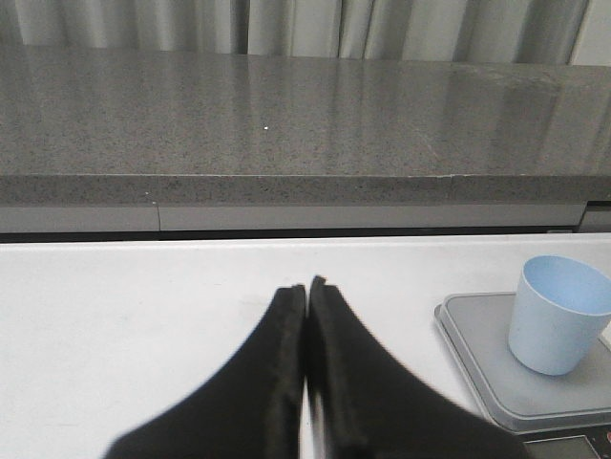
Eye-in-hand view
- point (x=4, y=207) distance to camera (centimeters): 56.4
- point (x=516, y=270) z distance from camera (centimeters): 59.8
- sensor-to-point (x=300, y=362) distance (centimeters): 9.3
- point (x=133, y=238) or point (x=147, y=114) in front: point (x=133, y=238)
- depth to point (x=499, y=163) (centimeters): 64.2
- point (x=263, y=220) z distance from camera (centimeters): 61.6
